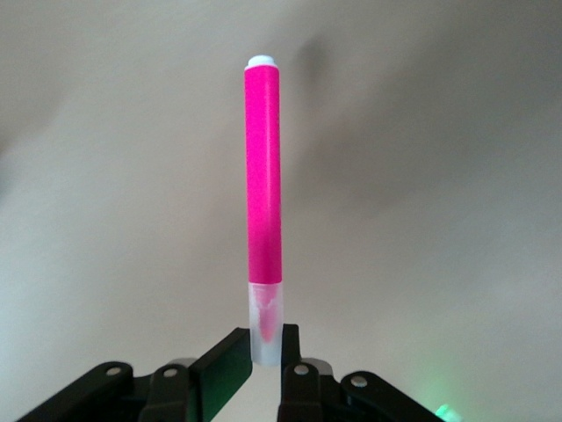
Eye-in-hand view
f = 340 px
Seen from the camera, which is farther off, the pink marker at column 262, row 184 or the surface at column 16, row 185?
The surface at column 16, row 185
Tell me whether the surface at column 347, row 360 is closer to the camera than the surface at column 499, row 139. Return a boolean.
False
quick check: the surface at column 82, row 14 or the surface at column 32, row 95 closer to cam?
The surface at column 82, row 14
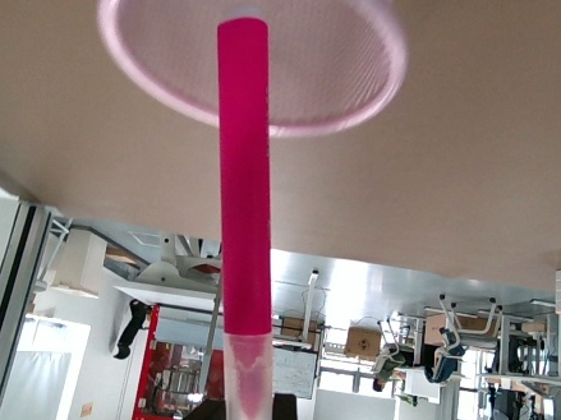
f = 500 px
Seen from the camera, which is farther off, the surface at column 233, row 49 or the surface at column 441, row 106?
The surface at column 441, row 106
Tell me whether the pink marker at column 244, row 210 is closer to the camera than the surface at column 216, row 98. Return a boolean.
True
quick check: the surface at column 395, row 224 or the pink cup at column 257, row 37 closer to cam?
The pink cup at column 257, row 37
